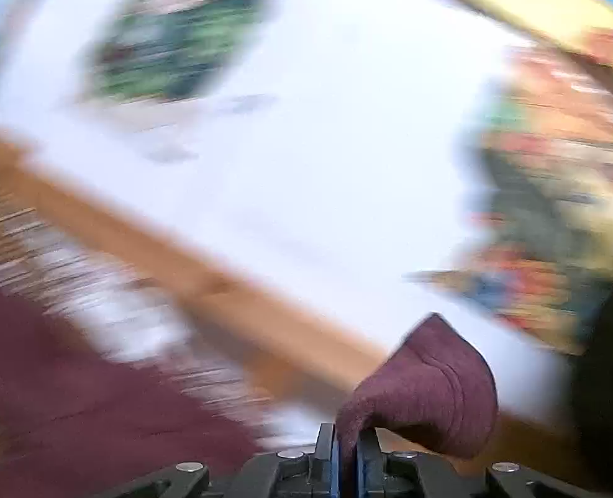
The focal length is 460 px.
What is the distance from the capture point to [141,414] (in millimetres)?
377

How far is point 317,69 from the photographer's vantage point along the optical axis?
0.598 meters

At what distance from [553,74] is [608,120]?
0.323 feet

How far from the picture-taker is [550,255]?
0.532 metres

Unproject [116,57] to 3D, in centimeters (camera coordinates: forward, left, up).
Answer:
(65.0, 30.1, 31.1)

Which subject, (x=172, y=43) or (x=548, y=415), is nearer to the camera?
(x=548, y=415)

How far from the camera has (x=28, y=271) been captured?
420 millimetres

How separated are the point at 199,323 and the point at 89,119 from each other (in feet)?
1.242

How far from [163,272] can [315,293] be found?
7.44 inches

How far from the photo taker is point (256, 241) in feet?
1.958

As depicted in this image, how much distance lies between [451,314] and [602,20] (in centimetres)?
49.8

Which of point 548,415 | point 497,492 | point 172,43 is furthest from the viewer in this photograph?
point 172,43

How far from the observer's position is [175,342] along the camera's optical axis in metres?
0.528

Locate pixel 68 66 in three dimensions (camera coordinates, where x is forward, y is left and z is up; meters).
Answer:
(0.668, 0.400, 0.320)

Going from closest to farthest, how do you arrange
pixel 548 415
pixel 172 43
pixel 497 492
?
1. pixel 497 492
2. pixel 548 415
3. pixel 172 43

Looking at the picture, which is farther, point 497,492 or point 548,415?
point 548,415

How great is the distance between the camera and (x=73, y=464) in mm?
294

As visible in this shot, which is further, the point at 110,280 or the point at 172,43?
the point at 172,43

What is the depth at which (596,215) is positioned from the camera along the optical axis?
1.710ft

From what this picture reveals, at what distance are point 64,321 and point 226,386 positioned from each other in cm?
19.7

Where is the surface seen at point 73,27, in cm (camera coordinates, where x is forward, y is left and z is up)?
(67.4, 40.8, 40.1)

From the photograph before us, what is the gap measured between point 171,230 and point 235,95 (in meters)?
0.202

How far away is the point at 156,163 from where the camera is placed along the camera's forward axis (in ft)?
2.058
